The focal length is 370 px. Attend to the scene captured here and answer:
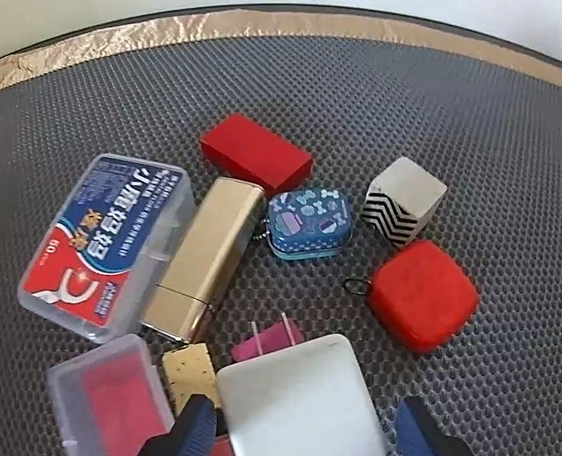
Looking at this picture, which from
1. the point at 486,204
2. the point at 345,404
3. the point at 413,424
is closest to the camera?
the point at 413,424

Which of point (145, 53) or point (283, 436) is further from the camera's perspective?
point (145, 53)

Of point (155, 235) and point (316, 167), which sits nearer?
point (155, 235)

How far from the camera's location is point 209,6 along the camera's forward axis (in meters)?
0.348

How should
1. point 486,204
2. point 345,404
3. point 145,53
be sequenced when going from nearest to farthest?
point 345,404 → point 486,204 → point 145,53

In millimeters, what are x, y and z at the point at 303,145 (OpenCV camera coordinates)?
(13, -51, 226)

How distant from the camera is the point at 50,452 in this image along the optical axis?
13.4cm

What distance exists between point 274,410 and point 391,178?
0.396 ft

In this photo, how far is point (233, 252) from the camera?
170 millimetres

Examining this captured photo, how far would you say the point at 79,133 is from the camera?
0.240m

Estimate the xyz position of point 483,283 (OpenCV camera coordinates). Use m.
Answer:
(0.109, 0.026, 0.178)

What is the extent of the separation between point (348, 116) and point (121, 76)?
0.188 metres

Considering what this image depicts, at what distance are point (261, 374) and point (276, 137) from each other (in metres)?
0.136

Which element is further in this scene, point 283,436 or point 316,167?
point 316,167

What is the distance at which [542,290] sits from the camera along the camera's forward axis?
0.584 feet

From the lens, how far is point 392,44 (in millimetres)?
295

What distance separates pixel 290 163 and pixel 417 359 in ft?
0.392

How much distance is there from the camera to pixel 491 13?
11.90 inches

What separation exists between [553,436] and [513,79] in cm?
30.8

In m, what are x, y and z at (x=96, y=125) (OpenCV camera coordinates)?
(-0.134, -0.080, 0.243)

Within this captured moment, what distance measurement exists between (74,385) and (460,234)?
21.2 cm

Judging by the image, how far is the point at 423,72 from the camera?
0.274 m

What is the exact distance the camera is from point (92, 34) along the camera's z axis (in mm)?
321
